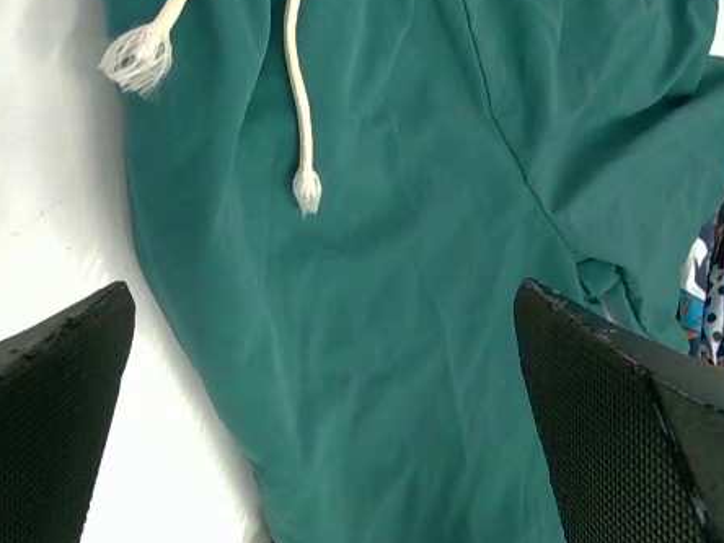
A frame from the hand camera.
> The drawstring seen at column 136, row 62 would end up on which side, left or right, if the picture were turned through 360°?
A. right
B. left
B. left
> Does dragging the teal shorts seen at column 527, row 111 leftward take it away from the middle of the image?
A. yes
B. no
B. no
